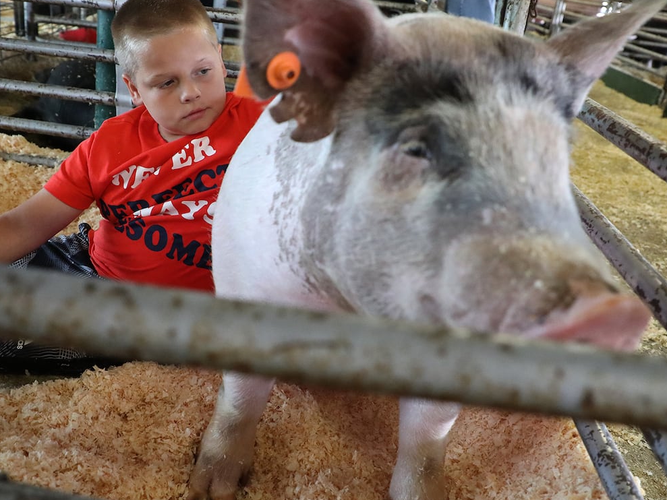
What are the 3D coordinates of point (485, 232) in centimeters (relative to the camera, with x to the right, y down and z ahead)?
(22, -3, 92)

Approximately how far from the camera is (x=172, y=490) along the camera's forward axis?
1558 millimetres

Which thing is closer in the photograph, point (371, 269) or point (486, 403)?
point (486, 403)

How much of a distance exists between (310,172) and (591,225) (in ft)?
3.33

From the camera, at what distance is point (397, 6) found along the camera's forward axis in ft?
15.1

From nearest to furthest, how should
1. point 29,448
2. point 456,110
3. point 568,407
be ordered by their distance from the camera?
point 568,407 → point 456,110 → point 29,448

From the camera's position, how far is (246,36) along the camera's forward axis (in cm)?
105

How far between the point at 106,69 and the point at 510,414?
246 centimetres

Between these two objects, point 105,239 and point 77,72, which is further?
point 77,72

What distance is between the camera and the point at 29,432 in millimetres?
1592

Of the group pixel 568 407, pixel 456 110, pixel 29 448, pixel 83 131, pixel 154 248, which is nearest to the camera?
pixel 568 407

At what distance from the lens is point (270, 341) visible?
1.86ft

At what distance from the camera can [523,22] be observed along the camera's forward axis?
233cm

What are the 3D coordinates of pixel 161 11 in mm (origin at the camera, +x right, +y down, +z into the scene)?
(-513, -712, 1830)

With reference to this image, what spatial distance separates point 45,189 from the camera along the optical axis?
1964 millimetres

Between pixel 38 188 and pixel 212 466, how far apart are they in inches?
81.2

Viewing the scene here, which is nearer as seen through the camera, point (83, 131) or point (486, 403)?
point (486, 403)

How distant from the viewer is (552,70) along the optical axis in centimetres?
117

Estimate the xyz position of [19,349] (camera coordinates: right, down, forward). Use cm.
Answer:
(-99, 31, 193)

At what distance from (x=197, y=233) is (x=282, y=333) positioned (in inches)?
55.0

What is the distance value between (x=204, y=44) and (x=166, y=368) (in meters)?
0.99

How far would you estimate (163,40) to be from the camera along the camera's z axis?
1.78 meters

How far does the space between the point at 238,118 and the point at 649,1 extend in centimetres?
120
